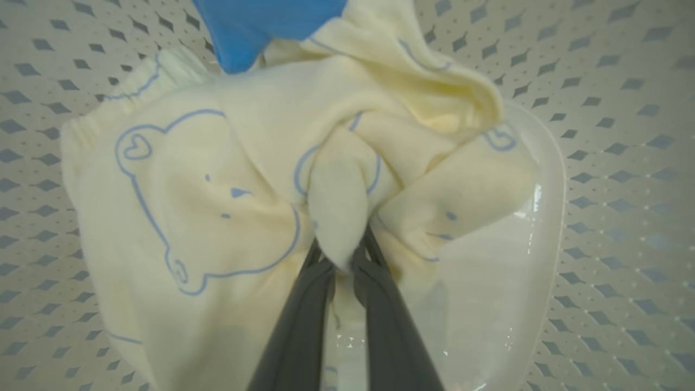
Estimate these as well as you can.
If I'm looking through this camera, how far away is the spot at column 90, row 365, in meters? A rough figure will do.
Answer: It's roughly 0.13 meters from the lens.
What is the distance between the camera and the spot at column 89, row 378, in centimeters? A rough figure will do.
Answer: That's 12 centimeters.
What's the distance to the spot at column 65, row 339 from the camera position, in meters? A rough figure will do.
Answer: Roughly 0.12 meters from the viewpoint.
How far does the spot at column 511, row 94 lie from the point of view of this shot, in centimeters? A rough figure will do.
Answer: 11 centimeters or so.
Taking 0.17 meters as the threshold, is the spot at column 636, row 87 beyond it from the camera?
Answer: no
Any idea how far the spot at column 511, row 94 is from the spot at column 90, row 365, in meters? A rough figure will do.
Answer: 0.24 meters
